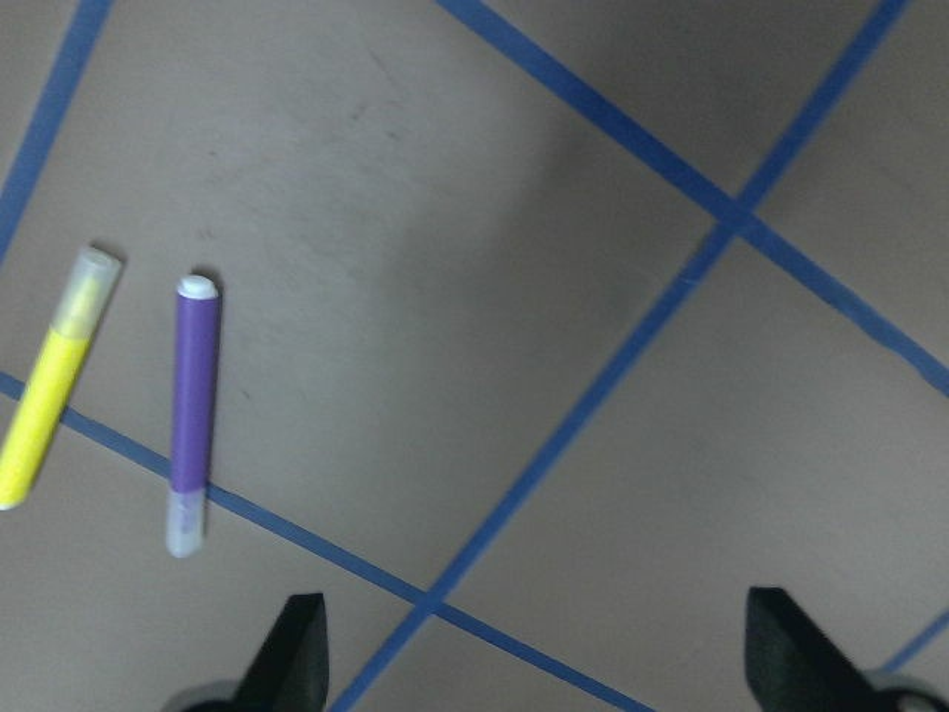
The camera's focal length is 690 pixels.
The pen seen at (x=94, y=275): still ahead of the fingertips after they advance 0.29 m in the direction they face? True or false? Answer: False.
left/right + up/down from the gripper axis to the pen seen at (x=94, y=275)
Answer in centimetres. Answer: Move the gripper 16.4 cm left and 7.7 cm up.
